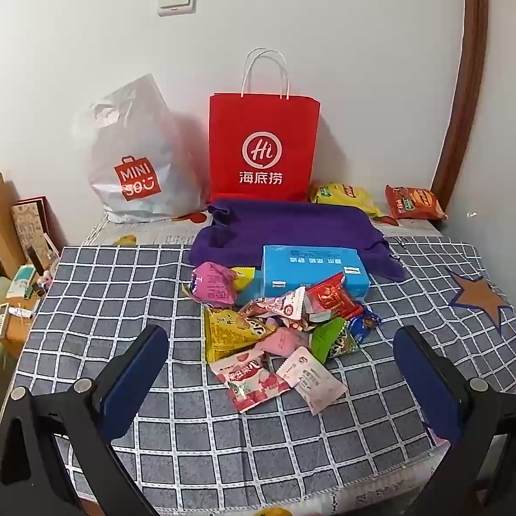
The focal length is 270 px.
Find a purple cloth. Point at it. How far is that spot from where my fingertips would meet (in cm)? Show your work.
Where the fingertips would meet: pixel (281, 320), depth ≈ 13.1 cm
Purple cloth: pixel (241, 229), depth ≈ 56.5 cm
Forward = object depth - fingertip depth = 56.5 - 13.1 = 43.4 cm
Right of the fingertips ≈ -8.5 cm
Down from the fingertips ≈ -7.9 cm
Total distance = √(forward² + right² + down²) = √(43.4² + (-8.5)² + (-7.9)²) = 44.9 cm
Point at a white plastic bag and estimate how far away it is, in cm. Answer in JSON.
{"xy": [140, 173], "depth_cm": 49.7}
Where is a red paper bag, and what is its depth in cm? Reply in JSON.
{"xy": [260, 136], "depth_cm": 53.4}
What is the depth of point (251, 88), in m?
0.555
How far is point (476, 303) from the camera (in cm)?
42.0
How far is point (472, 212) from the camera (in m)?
0.653
